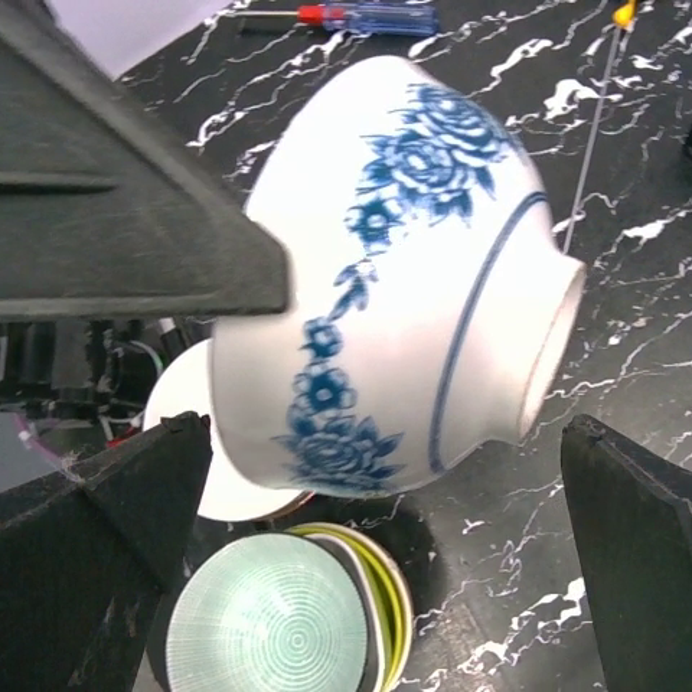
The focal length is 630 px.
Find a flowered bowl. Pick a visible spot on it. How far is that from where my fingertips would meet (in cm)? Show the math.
Where the fingertips would meet: at (380, 427), depth ≈ 14.9 cm
Flowered bowl: at (397, 374), depth ≈ 12.2 cm
Forward = object depth - fingertip depth = 12.2 - 14.9 = -2.7 cm
Right of the fingertips ≈ 0.5 cm
Down from the fingertips ≈ -1.3 cm
Distance = √(forward² + right² + down²) = √((-2.7)² + 0.5² + (-1.3)²) = 3.0 cm
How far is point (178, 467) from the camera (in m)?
0.128
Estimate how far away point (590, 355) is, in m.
0.441
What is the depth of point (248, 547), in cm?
34.7
